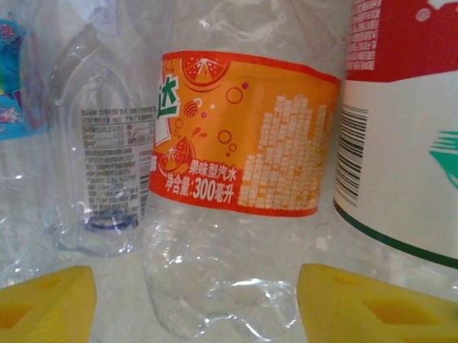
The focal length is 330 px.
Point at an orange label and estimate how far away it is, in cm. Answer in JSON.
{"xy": [244, 127], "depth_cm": 8.2}
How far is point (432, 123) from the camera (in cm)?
6.8
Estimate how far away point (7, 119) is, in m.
0.13
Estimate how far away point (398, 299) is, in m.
0.07
